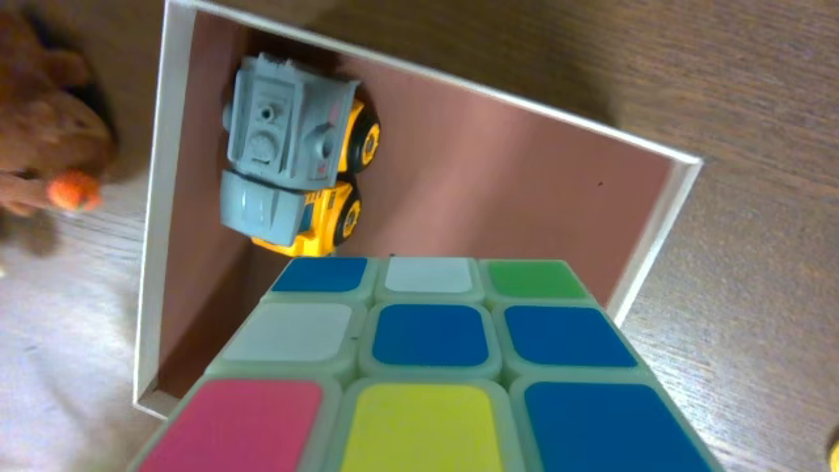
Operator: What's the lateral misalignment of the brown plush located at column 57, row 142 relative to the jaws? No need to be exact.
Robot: Left: 20 cm.
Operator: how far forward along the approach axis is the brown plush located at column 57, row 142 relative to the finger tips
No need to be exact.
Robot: Approximately 16 cm.
